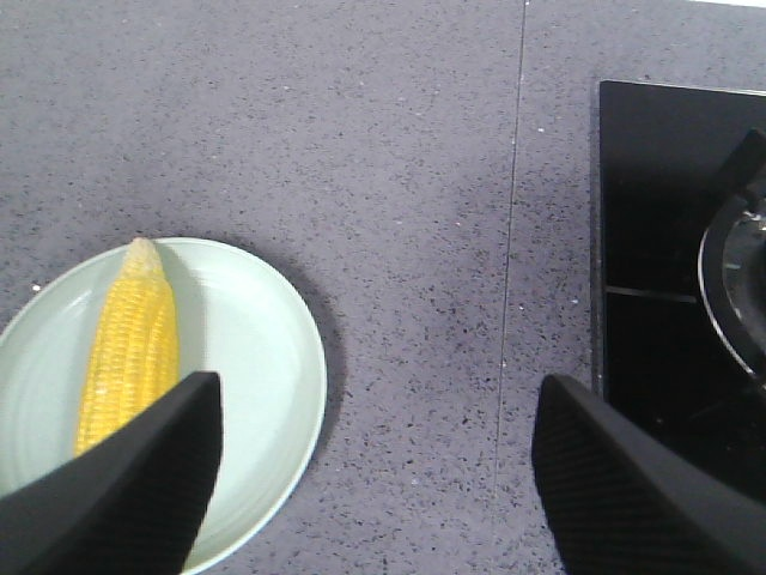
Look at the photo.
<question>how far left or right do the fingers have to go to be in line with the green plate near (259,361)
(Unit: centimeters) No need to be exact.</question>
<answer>left by 7 centimeters</answer>
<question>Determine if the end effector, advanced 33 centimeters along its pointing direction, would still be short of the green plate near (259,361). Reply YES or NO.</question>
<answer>NO</answer>
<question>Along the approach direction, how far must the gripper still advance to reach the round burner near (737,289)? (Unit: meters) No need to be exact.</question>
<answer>approximately 0.23 meters</answer>
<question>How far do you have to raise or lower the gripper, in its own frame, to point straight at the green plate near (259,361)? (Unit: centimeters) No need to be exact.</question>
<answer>down by 11 centimeters</answer>
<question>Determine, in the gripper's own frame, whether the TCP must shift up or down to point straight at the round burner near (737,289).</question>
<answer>down</answer>
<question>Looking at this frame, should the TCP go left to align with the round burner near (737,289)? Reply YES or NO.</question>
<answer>NO</answer>
